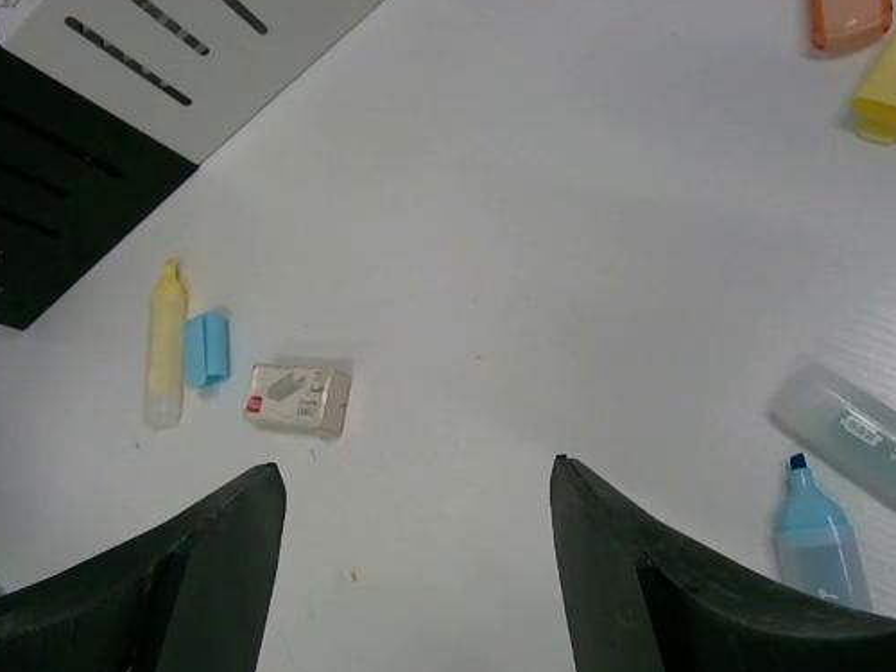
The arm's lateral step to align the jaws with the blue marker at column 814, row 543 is 12.8 cm right.
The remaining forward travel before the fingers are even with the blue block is 18.6 cm.
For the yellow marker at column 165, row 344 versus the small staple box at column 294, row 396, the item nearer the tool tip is the small staple box.
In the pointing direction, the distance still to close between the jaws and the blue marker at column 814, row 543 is 2.6 cm.
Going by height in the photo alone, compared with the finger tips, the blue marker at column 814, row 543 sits lower.
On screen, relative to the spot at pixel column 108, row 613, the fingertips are higher.
